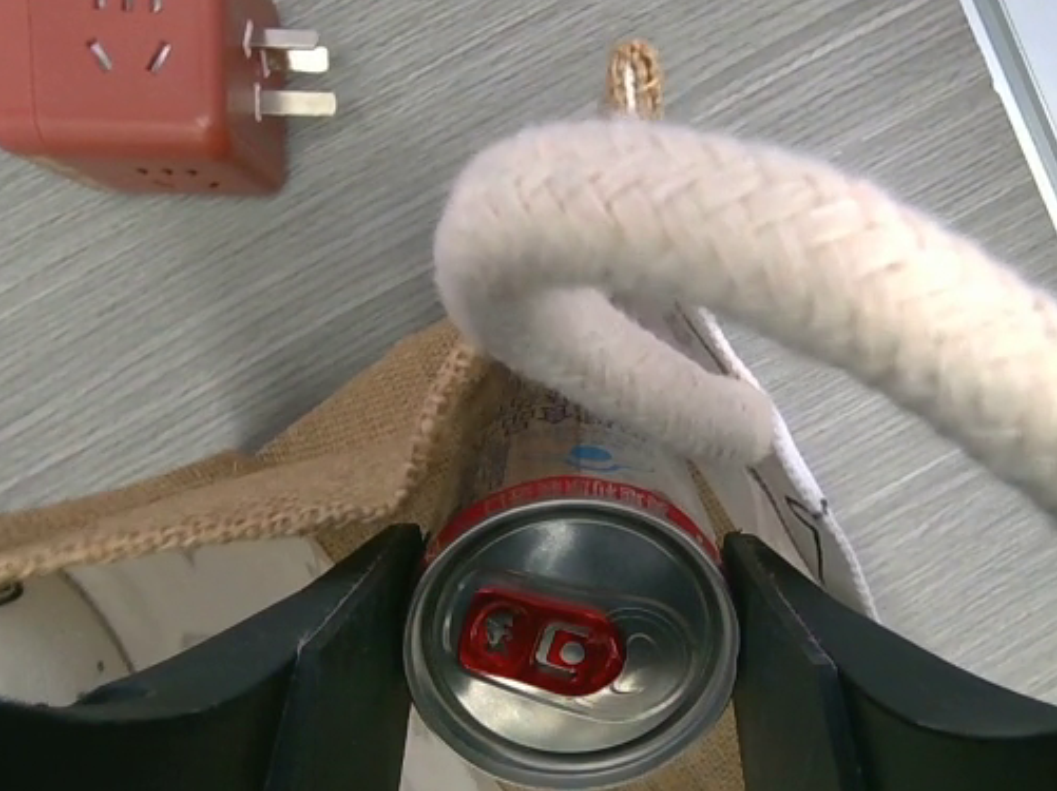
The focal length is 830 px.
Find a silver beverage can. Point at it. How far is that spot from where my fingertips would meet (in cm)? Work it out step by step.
Where the fingertips would meet: at (576, 556), depth: about 14.9 cm
Silver beverage can: at (572, 631), depth: about 12.0 cm
Forward = object depth - fingertip depth = 12.0 - 14.9 = -2.9 cm
Right of the fingertips: about 0.0 cm
Down from the fingertips: about 0.7 cm
Total distance = sqrt(forward^2 + right^2 + down^2) = sqrt((-2.9)^2 + 0.0^2 + 0.7^2) = 3.0 cm
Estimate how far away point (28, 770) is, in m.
0.05
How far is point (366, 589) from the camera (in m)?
0.11
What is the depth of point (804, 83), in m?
0.26
